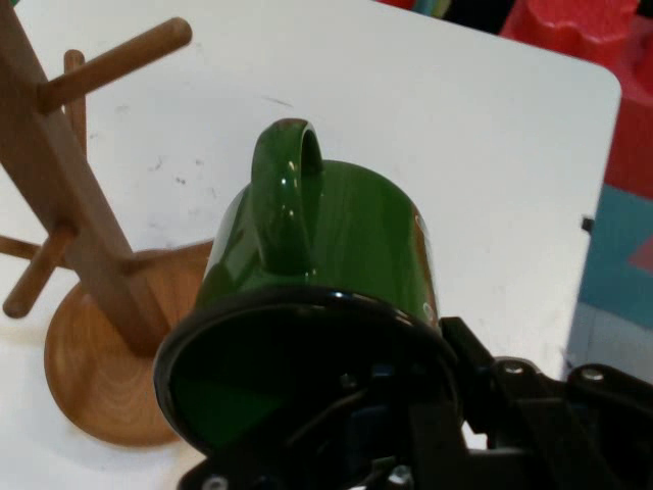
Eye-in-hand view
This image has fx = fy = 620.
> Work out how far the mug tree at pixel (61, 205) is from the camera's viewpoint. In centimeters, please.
26.6 cm, roughly.
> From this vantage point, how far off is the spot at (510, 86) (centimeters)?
Maybe 62.4 cm.
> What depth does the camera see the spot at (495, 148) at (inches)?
The depth is 22.9 in.
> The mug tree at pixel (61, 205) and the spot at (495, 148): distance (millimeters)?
About 422 mm apart.
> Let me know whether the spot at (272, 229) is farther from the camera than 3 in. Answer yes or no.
yes
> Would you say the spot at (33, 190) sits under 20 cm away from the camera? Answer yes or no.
no
